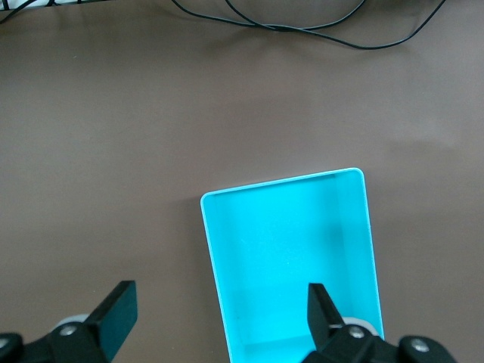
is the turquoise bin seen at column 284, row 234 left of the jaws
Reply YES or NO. NO.
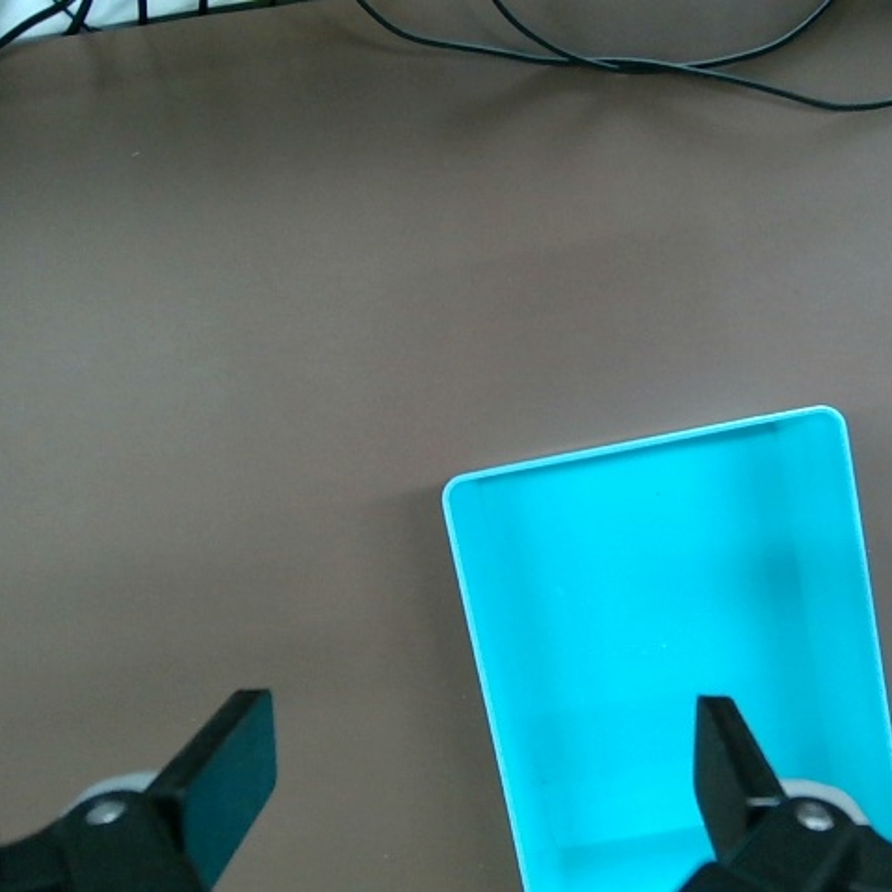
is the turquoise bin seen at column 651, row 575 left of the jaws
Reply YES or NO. NO.
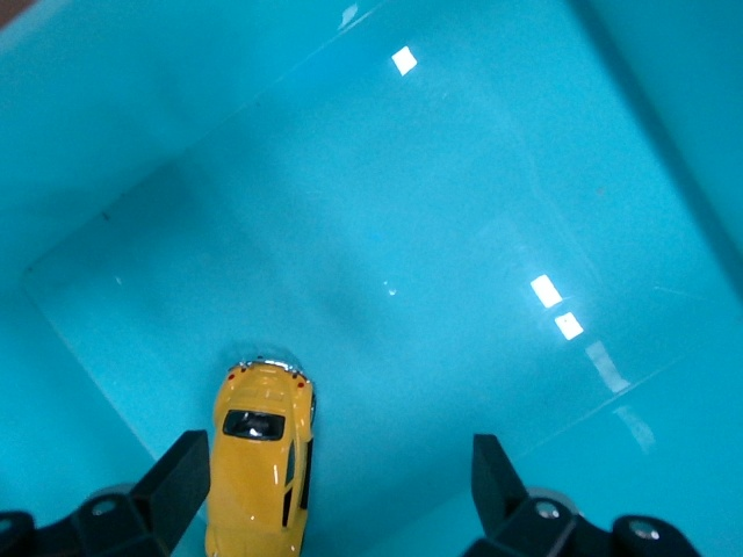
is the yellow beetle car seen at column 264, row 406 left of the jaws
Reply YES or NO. YES.
